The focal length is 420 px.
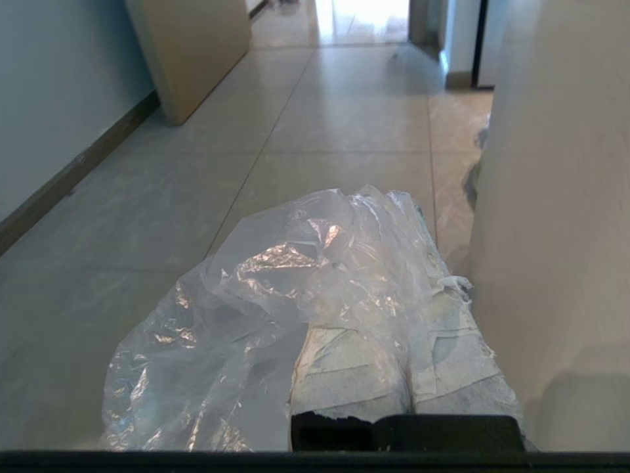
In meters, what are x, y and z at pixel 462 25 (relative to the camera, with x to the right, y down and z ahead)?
(0.604, -0.859, 1.698)

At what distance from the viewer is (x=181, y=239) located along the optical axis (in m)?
1.23

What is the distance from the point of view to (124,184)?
1491 millimetres

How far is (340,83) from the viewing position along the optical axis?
6.625 ft

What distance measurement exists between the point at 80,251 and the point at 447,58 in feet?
5.33

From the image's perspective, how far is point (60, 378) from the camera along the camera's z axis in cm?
91.1

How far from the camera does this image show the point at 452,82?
1845mm

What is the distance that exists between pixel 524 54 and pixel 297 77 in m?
1.74

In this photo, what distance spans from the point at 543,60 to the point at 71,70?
5.080 ft

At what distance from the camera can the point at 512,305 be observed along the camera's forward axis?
0.56 metres

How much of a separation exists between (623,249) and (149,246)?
1.16m

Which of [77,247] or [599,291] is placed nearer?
[599,291]

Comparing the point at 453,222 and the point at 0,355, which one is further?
the point at 453,222

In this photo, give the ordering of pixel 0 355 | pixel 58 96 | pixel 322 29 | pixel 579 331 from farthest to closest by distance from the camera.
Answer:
pixel 322 29, pixel 58 96, pixel 0 355, pixel 579 331

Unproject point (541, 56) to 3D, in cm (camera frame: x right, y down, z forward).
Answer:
(25.4, -20.2, 45.9)

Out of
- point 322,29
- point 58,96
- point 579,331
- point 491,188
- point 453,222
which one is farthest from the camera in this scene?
point 322,29

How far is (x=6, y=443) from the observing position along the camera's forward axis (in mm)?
796

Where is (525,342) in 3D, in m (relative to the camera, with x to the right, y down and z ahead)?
(0.252, 0.127, 0.491)

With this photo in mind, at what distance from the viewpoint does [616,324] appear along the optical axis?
278mm

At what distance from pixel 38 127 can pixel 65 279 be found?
0.55m

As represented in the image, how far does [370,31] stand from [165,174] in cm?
178.6

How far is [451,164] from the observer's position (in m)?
1.39

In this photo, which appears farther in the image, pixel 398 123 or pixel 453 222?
pixel 398 123
